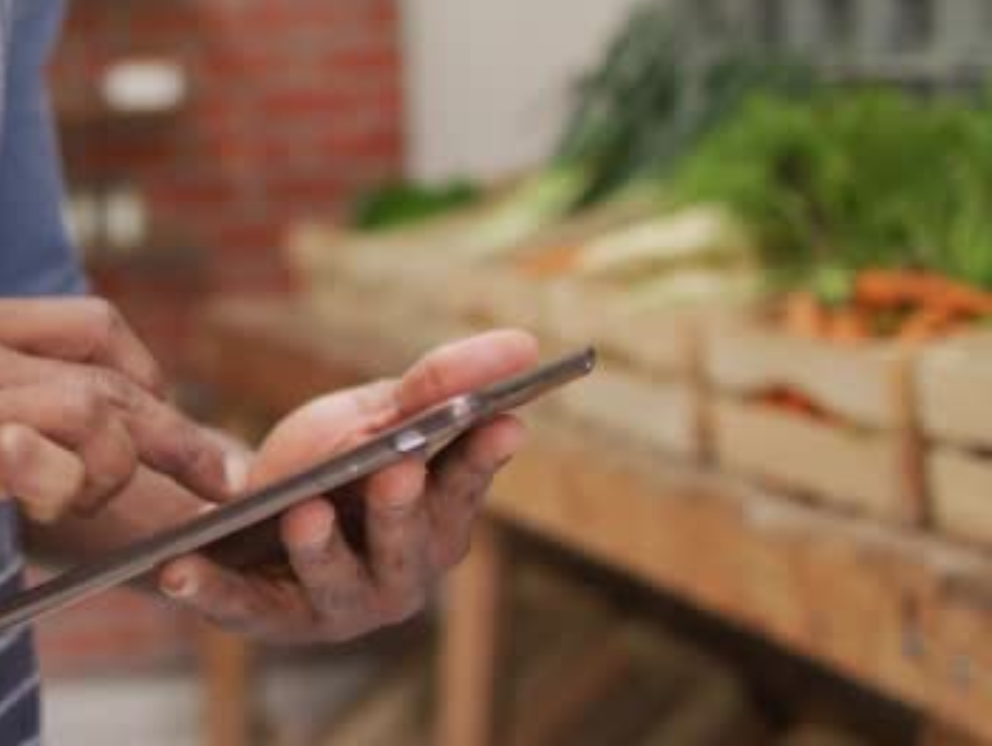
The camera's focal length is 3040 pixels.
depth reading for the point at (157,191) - 4.52 m
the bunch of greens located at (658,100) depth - 3.40 m
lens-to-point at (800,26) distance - 3.34 m
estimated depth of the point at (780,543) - 2.22 m
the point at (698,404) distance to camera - 2.47 m
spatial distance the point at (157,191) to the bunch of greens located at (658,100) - 1.25 m
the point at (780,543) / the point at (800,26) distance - 1.25 m
